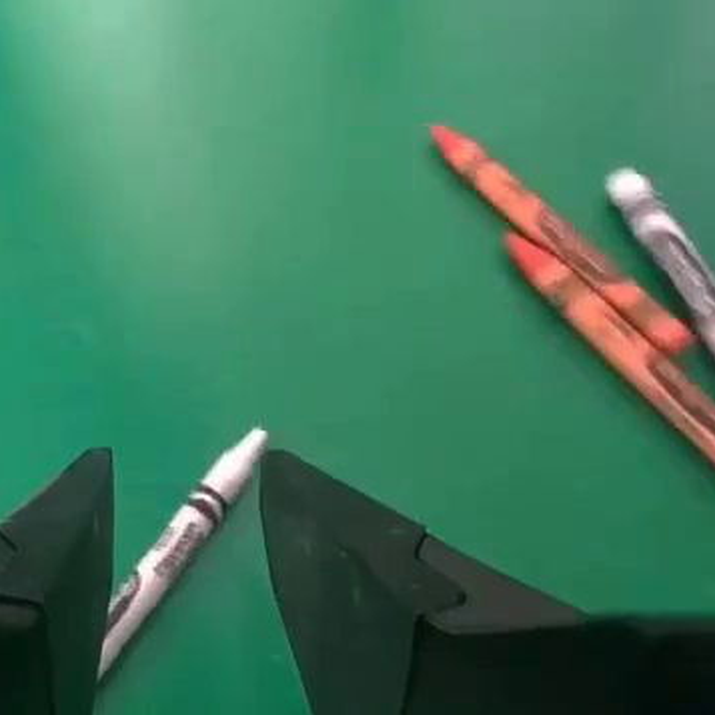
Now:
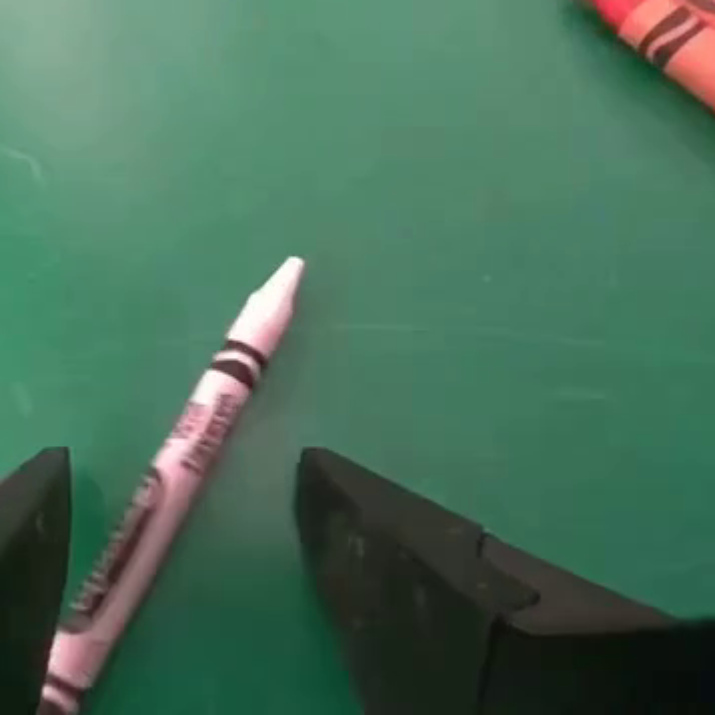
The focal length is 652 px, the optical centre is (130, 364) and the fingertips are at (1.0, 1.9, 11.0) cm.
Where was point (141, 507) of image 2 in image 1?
[123, 595]
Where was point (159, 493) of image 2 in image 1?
[135, 587]
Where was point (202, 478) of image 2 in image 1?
[168, 580]
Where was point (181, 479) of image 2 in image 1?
[151, 579]
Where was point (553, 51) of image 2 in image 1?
[483, 287]
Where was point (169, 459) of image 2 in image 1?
[145, 565]
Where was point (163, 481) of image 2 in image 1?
[139, 579]
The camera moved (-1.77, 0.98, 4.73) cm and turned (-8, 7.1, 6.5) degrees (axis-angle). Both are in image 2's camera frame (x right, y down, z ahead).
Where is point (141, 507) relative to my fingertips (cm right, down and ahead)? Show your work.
Match in image 1: (123, 595)
Lens distortion: small
Without the rotation = (123, 595) rotated by (8, -7.1, -6.5) degrees = (64, 502)
Shift in x = 64 - 141 = -77 px
Pixels from centre = 64 - 130 = -66 px
Depth = (focal length * move right - pixels from centre * move ahead) / shift = (652 * (-1.77) - (-66) * 4.73) / (-77) = (-1154.04 - (-312.18)) / (-77) = -841.86 / (-77) = 10.9 cm
Right of the camera = (x - centre x) * depth / focal length = (141 - 130) * 10.9 / 652 = 0.2 cm
Down from the camera = (y - centre y) * depth / focal length = (507 - 364) * 10.9 / 652 = 2.4 cm
Offset = (right, down, depth) - fingertips = (0.2, 2.4, 10.9) - (1.0, 1.9, 11.0) = (-0.8, 0.5, -0.1) cm
Between the fingers? yes
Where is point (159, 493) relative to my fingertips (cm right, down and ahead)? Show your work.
Match in image 1: (135, 587)
Lens distortion: small
Without the rotation = (135, 587) rotated by (8, -7.1, -6.5) degrees = (75, 493)
Shift in x = 75 - 159 = -84 px
Pixels from centre = 75 - 130 = -55 px
Depth = (focal length * move right - pixels from centre * move ahead) / shift = (652 * (-1.77) - (-55) * 4.73) / (-84) = (-1154.04 - (-260.15)) / (-84) = -893.89 / (-84) = 10.6 cm
Right of the camera = (x - centre x) * depth / focal length = (159 - 130) * 10.6 / 652 = 0.5 cm
Down from the camera = (y - centre y) * depth / focal length = (493 - 364) * 10.6 / 652 = 2.1 cm
Offset = (right, down, depth) - fingertips = (0.5, 2.1, 10.6) - (1.0, 1.9, 11.0) = (-0.5, 0.2, -0.4) cm
Between the fingers? yes
